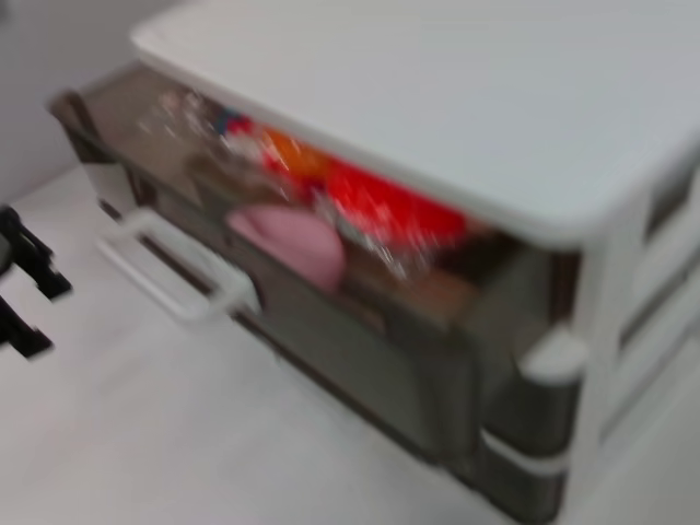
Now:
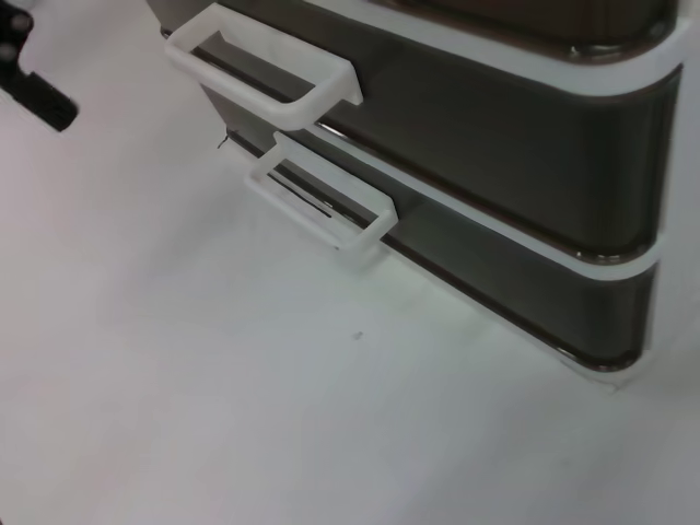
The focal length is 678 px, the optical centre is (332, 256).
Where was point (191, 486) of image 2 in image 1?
out of view
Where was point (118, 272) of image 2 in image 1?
[143, 428]
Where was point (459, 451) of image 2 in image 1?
out of view
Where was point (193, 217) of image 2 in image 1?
[209, 386]
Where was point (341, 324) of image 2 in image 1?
[332, 489]
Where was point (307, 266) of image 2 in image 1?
[305, 437]
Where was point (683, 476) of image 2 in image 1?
out of view
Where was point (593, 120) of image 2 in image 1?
[536, 393]
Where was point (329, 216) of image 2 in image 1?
[325, 398]
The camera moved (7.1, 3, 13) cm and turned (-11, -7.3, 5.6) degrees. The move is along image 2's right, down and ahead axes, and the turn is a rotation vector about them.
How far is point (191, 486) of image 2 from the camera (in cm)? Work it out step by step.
In image 1: out of view, so can't triangulate
Depth by eye ≈ 36.3 cm
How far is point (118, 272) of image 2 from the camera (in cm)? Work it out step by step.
In image 1: (143, 428)
Lens distortion: small
Corrected for the turn = (143, 428) rotated by (11, 7.3, -5.6) degrees = (248, 304)
Shift in x = 248 − 118 = 130 px
Pixels from centre = 248 − 332 = -84 px
Depth = (focal length × move right − pixels from centre × move ahead) ÷ shift = (678 × 7.1 − (-84) × 13) ÷ 130 = (4813.8 − (-1092)) ÷ 130 = 5905.8 ÷ 130 = 45.4 cm
